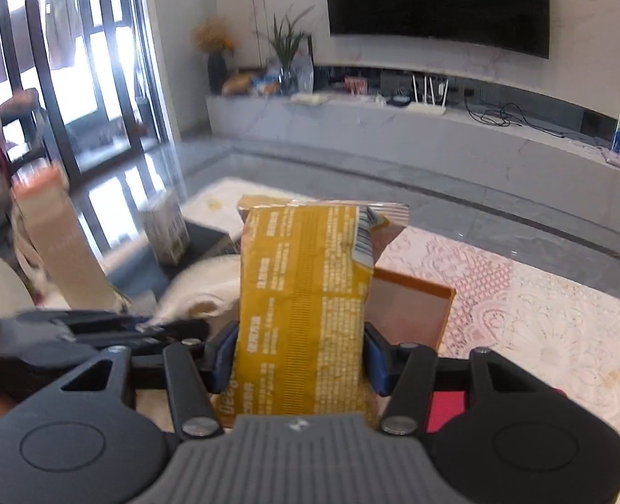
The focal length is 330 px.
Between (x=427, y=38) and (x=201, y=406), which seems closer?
(x=201, y=406)

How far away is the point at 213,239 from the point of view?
0.57 meters

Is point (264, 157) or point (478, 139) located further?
point (264, 157)

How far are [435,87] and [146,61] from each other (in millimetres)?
1995

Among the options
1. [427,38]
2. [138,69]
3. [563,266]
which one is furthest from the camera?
[138,69]

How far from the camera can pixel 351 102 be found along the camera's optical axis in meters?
1.72

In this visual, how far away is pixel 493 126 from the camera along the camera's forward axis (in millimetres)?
1341

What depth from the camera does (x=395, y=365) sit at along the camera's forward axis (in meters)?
0.09

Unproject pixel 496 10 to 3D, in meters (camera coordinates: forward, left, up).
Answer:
(1.070, -0.860, 1.088)

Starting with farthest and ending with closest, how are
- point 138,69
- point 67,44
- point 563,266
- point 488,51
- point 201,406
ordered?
point 138,69 > point 67,44 > point 488,51 > point 563,266 > point 201,406

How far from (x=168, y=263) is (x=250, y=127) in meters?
1.89

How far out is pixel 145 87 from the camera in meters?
2.19

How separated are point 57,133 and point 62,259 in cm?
194.1

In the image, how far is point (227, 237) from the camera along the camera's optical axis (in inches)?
22.48

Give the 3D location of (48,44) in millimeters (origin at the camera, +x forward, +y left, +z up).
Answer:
(1520, 1858, 1480)

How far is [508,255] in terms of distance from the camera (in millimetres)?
1094

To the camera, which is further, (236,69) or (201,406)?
(236,69)

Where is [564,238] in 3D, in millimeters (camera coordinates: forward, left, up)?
(1136, -1077, 53)

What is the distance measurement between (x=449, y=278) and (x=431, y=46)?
154.2cm

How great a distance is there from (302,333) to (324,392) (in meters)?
0.02

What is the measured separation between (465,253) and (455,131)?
46.12 inches

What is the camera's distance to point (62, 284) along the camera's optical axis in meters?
0.38

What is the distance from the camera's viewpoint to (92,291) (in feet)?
1.38
